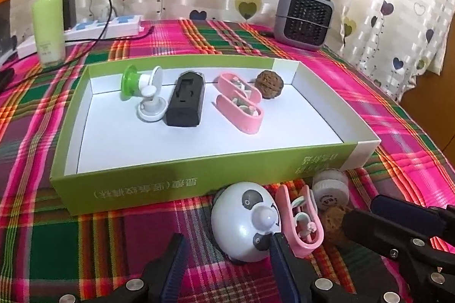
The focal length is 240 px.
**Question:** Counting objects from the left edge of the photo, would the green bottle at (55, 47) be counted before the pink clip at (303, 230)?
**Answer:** yes

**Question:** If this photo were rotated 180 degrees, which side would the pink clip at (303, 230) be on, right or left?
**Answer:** left

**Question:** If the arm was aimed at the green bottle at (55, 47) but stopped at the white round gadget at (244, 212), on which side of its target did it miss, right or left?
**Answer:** right

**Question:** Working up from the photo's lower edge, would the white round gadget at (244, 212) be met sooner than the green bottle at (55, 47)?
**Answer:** yes

